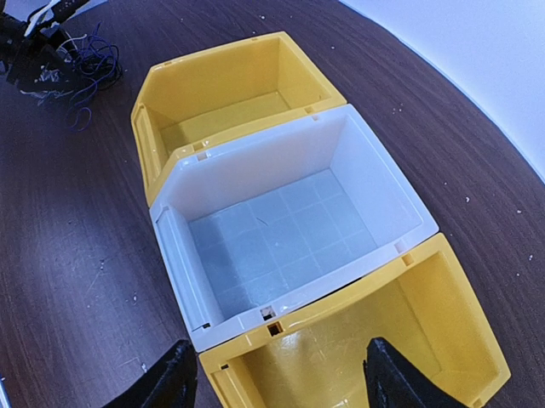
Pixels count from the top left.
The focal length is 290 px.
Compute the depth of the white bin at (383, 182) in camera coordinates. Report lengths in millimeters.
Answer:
About 201 millimeters
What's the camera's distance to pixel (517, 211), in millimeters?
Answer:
About 270 millimeters
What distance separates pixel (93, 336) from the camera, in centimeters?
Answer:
About 20 centimeters
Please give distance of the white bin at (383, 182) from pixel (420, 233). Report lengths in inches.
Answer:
About 2 inches
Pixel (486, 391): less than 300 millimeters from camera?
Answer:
Yes
